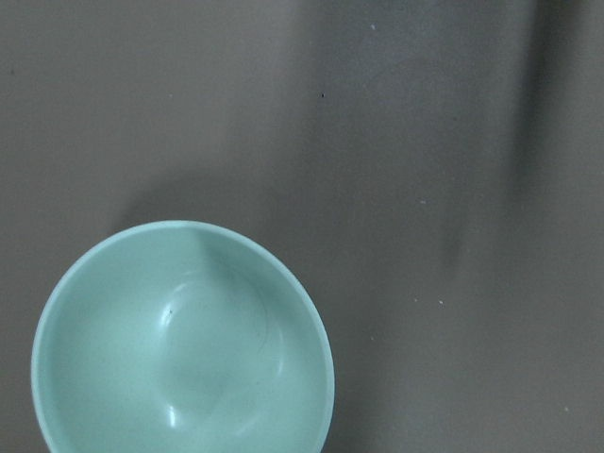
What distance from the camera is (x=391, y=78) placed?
0.765 ft

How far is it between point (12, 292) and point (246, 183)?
155mm

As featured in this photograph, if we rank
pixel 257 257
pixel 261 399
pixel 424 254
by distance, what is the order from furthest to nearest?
pixel 424 254 > pixel 261 399 > pixel 257 257

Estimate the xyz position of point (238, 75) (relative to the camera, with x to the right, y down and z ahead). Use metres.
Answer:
(-0.035, -0.083, 0.242)

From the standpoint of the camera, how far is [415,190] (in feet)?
0.77

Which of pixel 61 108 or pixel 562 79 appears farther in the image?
pixel 61 108

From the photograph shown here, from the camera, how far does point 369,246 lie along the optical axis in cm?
23.6

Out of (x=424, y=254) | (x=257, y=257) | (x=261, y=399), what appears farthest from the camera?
(x=424, y=254)

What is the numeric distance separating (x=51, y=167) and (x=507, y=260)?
0.26 m

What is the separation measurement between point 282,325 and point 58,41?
8.18 inches

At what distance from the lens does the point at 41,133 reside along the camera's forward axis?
25.4 cm

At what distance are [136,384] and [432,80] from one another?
21.6 cm

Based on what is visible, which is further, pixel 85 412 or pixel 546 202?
pixel 546 202

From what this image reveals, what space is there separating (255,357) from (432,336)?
95 millimetres

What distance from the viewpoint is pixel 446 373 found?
234 millimetres

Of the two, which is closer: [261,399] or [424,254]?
[261,399]

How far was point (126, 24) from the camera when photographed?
0.813 ft

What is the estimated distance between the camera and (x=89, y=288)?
18.9 cm

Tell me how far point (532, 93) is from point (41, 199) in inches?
10.99

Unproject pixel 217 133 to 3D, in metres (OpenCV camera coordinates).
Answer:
(-0.047, -0.051, 0.244)

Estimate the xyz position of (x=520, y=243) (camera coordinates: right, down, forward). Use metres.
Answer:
(0.115, 0.010, 0.228)

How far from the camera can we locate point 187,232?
18.6cm

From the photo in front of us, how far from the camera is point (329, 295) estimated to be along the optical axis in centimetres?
23.9
